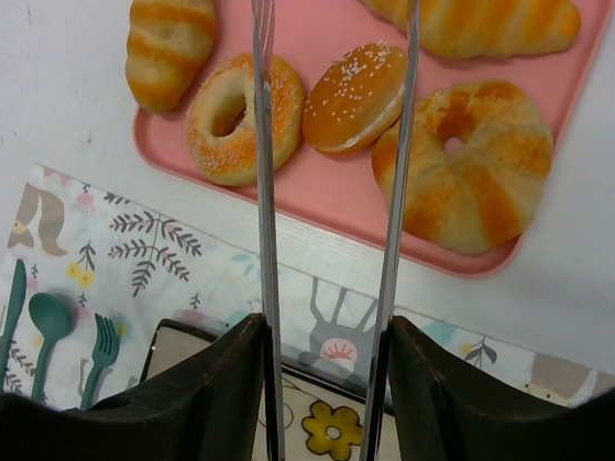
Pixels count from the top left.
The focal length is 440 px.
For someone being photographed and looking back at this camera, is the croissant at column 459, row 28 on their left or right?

Left

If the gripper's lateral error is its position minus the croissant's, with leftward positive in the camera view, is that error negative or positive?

Positive

